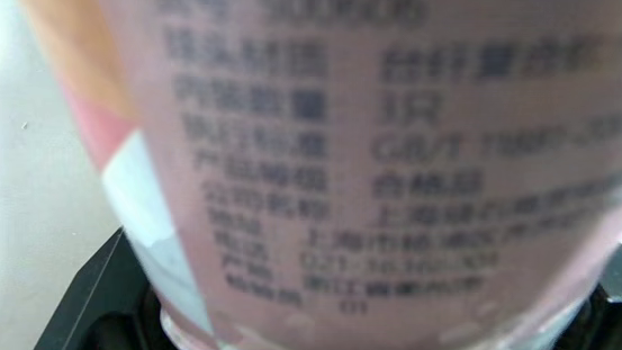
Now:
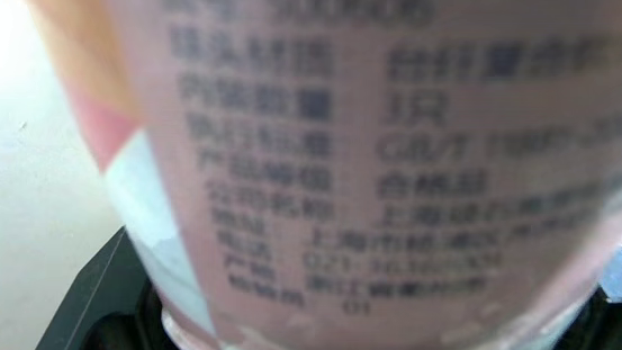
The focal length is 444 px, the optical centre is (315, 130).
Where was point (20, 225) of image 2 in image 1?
[23, 224]
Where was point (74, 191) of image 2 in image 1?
[75, 191]
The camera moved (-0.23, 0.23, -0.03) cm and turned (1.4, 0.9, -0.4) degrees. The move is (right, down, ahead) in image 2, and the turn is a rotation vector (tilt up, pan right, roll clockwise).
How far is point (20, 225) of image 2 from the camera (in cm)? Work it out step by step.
Same point in image 1: (23, 224)
Lens distortion: small
With the camera's turn undone = (23, 224) rotated by (-1.4, -0.9, 0.4) degrees = (11, 234)
Parallax in x = 11 - 20 = -9 px, too small to triangulate
Estimated depth: about 11.7 cm
